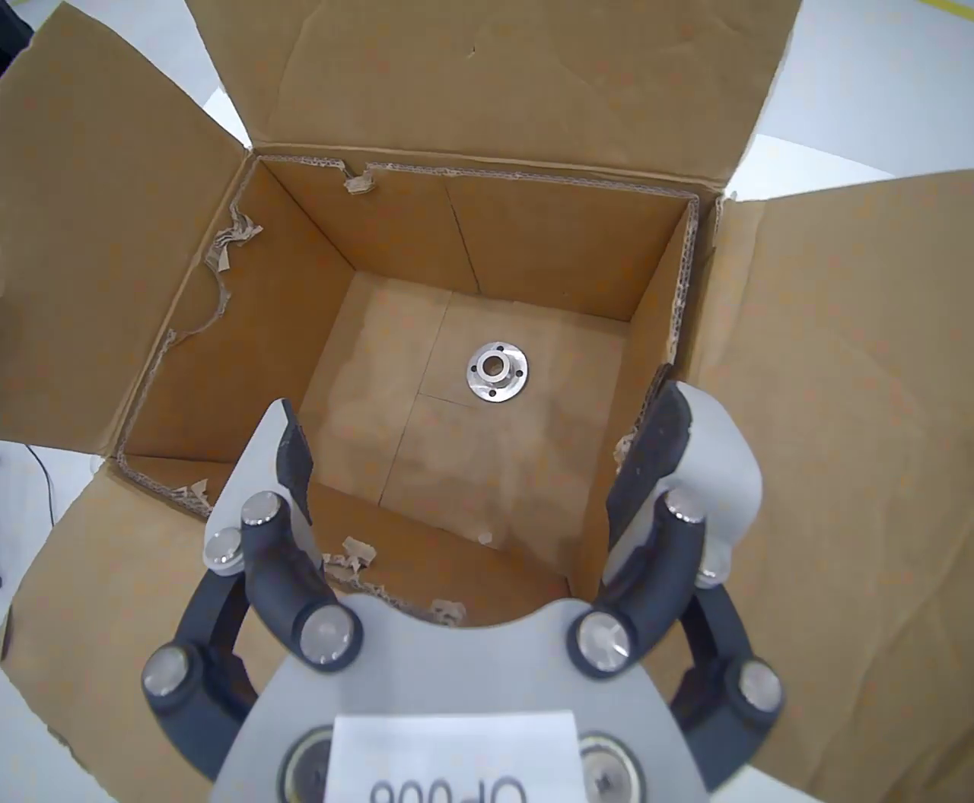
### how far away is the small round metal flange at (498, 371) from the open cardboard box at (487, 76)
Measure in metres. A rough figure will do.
~0.22 m

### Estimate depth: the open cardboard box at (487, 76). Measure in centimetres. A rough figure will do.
~17 cm

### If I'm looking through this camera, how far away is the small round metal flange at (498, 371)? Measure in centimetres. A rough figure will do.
~33 cm

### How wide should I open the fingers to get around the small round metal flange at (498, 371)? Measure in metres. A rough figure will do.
~0.06 m

